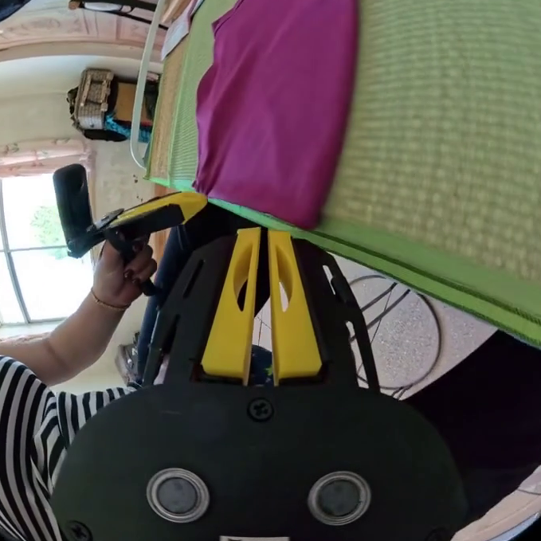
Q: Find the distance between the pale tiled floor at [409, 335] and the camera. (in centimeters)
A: roughly 63.8 cm
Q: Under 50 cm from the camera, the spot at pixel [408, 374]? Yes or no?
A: no
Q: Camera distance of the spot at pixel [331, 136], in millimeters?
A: roughly 146 mm
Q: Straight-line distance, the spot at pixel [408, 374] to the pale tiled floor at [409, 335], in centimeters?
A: roughly 14.9 cm
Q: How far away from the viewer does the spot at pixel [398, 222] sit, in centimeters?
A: roughly 12.3 cm
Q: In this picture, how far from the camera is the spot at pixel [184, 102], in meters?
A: roughly 0.402 m
